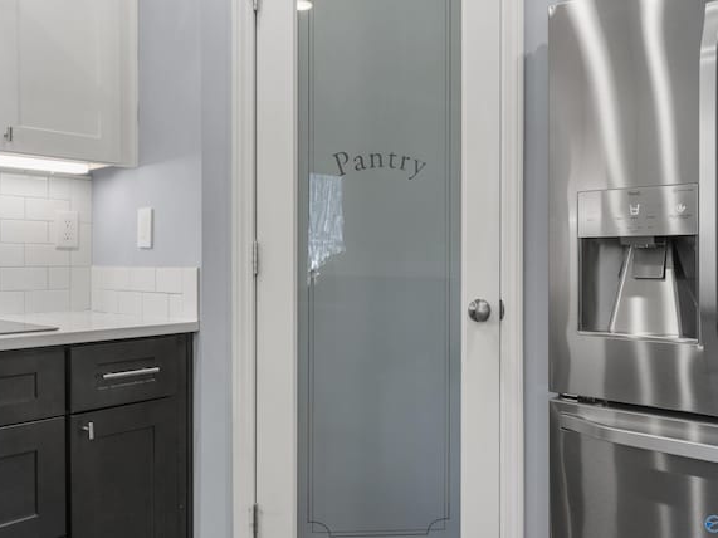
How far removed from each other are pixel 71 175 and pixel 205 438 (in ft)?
3.75

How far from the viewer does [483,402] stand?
1642mm

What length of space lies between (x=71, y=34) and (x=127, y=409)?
4.05 ft

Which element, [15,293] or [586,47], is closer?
[586,47]

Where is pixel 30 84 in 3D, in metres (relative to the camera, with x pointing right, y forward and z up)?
(-1.03, 1.91, 0.58)

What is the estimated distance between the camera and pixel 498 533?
164cm

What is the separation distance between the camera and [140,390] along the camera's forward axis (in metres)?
1.82

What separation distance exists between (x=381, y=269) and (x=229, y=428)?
0.72 metres

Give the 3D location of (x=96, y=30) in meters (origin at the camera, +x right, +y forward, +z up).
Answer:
(-0.89, 2.06, 0.81)

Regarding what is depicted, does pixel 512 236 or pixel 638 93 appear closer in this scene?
pixel 638 93

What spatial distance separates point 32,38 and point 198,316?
102 centimetres

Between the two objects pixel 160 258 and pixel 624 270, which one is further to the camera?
pixel 160 258

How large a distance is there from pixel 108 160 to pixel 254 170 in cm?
56

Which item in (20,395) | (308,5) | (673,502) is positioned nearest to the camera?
(673,502)

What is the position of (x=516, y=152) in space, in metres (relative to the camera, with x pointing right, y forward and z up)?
(0.42, 1.59, 0.31)

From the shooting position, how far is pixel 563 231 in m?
1.33

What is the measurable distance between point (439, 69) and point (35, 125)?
1278 mm

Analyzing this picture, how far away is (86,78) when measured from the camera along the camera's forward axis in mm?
2036

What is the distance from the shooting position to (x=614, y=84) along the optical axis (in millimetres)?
1261

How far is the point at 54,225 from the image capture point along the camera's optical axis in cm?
226

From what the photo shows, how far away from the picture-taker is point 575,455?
131cm

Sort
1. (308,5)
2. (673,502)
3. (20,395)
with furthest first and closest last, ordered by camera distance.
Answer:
(308,5) > (20,395) > (673,502)

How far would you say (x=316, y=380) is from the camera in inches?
72.9
